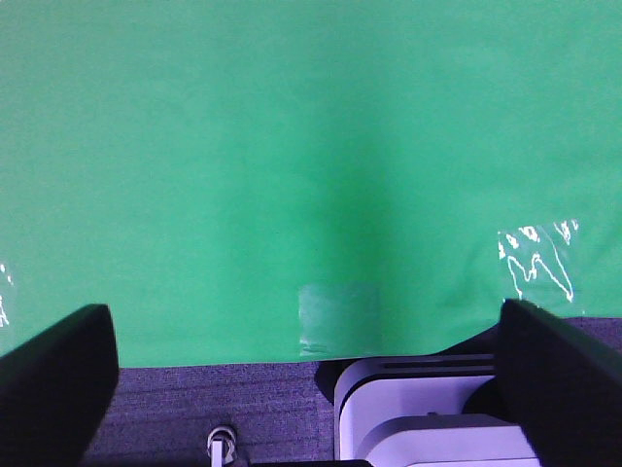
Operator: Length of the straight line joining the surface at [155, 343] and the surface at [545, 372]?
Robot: Approximately 12.3 inches.
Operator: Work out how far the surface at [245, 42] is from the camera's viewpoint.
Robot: Its depth is about 14.5 inches.
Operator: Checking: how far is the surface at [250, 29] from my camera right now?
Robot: Close to 14.5 inches.
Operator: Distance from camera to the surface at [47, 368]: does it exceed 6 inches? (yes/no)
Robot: No.
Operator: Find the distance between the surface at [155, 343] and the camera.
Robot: Around 14.1 inches.
